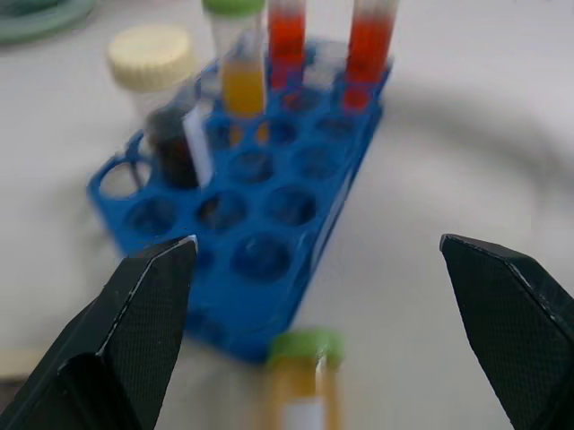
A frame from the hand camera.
- depth at the rack at pixel (270, 233): 18 cm
- viewer distance to the loose tube at pixel (304, 394): 15 cm
- greater camera distance (pixel (374, 17), pixel (128, 42)): Pixel (374, 17)
